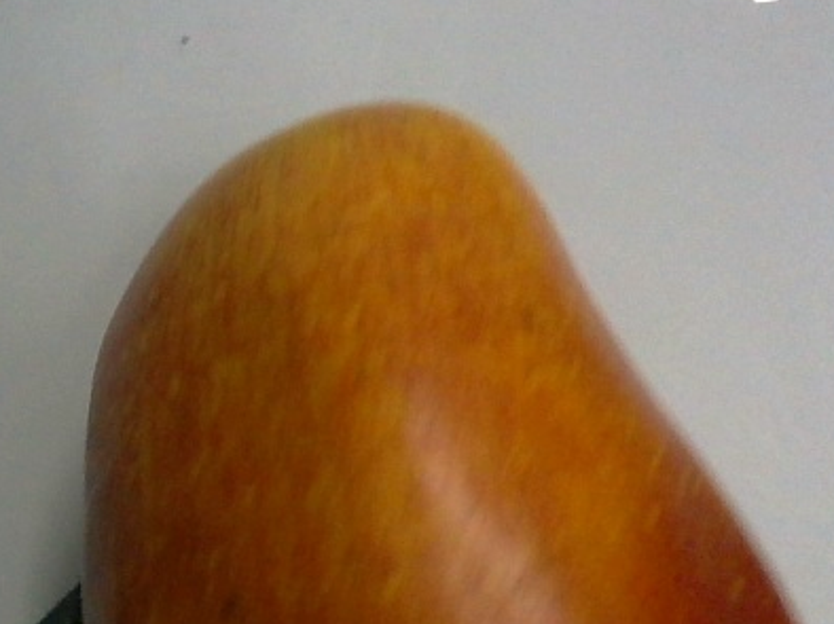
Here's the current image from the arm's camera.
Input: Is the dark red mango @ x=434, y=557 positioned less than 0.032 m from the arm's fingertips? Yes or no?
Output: no
